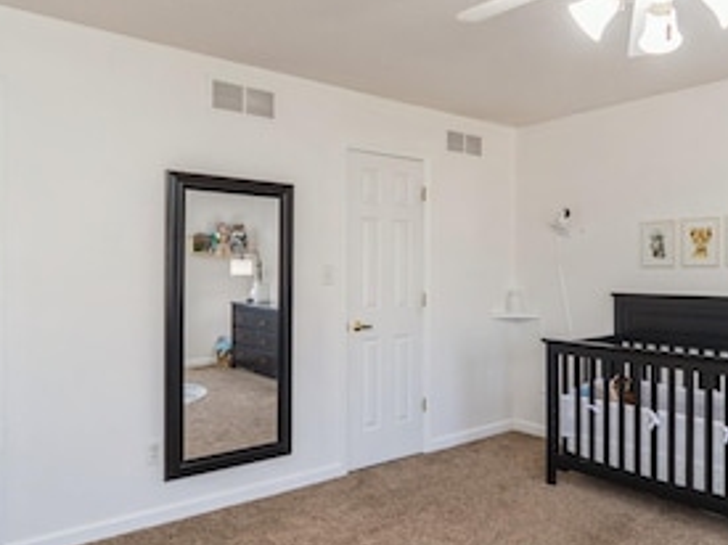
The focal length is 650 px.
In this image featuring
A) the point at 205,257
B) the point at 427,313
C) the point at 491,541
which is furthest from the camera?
the point at 427,313

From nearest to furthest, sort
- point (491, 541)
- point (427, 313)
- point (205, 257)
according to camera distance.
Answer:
point (491, 541) < point (205, 257) < point (427, 313)

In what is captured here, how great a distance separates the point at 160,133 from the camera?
341 cm

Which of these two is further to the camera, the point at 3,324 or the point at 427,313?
the point at 427,313

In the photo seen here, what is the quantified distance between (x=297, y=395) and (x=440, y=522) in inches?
43.9

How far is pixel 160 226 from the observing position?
3.40 m

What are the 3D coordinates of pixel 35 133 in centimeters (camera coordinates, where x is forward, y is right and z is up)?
(311, -138, 61)

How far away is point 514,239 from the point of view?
4.88 meters

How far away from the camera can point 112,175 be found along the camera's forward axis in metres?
3.28

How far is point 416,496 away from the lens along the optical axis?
3.60 m

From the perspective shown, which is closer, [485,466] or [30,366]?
[30,366]

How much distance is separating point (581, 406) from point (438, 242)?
1.50 metres

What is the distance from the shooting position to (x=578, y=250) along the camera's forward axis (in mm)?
4387

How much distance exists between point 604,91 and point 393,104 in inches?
52.6

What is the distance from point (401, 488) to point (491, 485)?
514 millimetres

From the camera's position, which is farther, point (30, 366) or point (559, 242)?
point (559, 242)

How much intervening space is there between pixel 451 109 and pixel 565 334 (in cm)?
177

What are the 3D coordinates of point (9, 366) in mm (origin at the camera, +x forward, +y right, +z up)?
(3060, -1451, -391)

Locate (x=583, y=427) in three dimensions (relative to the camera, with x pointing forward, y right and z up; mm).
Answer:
(3523, 1254, -864)

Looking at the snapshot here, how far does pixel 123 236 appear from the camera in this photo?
3315mm

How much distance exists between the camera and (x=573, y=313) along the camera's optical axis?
175 inches

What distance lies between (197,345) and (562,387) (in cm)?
201

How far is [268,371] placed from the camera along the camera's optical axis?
3.70 m
